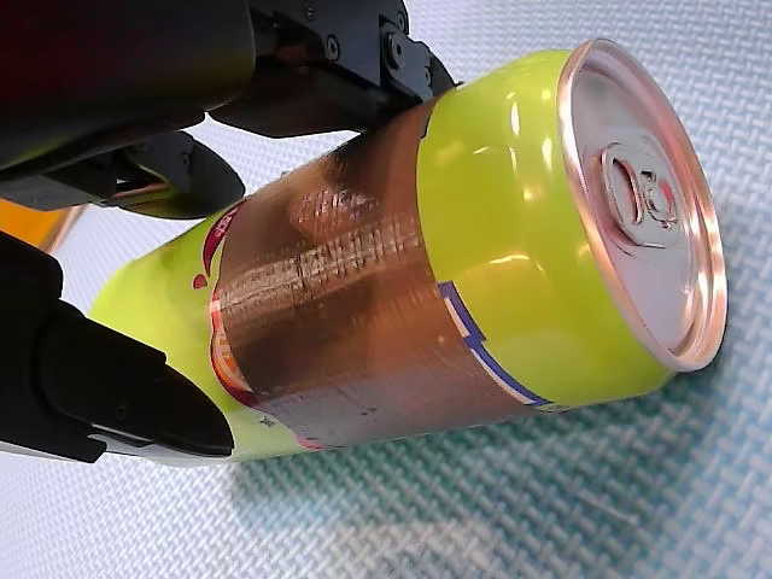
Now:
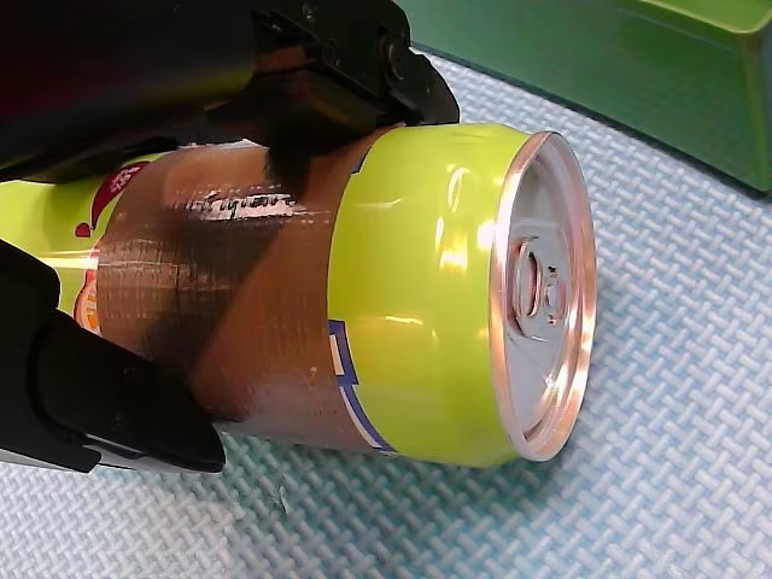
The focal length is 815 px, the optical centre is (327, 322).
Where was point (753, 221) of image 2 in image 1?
out of view
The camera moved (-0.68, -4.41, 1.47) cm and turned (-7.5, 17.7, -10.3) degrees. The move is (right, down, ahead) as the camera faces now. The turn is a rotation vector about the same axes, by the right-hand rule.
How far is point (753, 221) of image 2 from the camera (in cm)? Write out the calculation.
In image 1: out of view, so can't triangulate
Depth: about 14.0 cm
